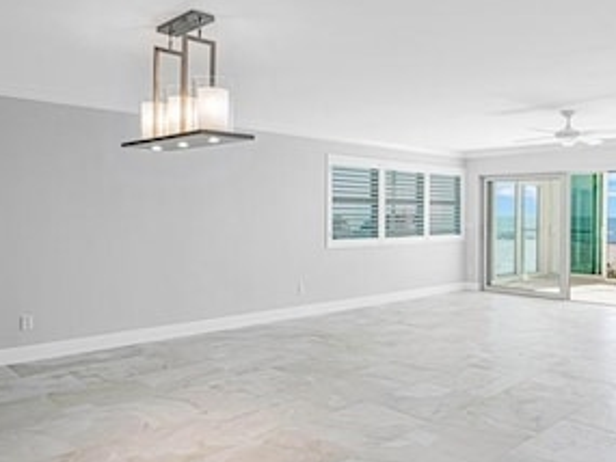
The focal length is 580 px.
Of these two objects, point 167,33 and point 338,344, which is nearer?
point 167,33

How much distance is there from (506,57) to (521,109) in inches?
74.2

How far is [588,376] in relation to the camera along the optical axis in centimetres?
439

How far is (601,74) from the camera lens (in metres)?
4.05

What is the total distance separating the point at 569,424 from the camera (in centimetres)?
343

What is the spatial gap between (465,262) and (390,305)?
7.21ft

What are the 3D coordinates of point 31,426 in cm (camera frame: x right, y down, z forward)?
(-164, 120, 409)

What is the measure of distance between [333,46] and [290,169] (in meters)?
3.69

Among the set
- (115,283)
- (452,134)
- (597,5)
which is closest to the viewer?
(597,5)

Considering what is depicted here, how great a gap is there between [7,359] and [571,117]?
5.79 m

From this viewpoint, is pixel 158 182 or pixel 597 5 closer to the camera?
pixel 597 5

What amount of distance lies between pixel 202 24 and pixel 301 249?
14.6 ft

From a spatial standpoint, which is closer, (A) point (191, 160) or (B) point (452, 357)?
(B) point (452, 357)

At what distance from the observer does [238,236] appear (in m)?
7.03

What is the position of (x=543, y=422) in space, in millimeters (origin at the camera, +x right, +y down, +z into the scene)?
(1507, 1223, 3504)

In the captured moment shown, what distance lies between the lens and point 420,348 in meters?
5.66

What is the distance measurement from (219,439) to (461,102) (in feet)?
11.7

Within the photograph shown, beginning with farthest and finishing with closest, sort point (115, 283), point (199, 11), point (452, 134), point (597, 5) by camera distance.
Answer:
point (452, 134), point (115, 283), point (199, 11), point (597, 5)

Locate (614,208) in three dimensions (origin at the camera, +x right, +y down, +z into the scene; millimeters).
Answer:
(6513, -480, 11266)

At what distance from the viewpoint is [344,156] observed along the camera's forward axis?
8016mm

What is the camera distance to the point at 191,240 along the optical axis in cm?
668

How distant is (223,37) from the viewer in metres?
3.76

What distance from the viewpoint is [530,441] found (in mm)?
3229
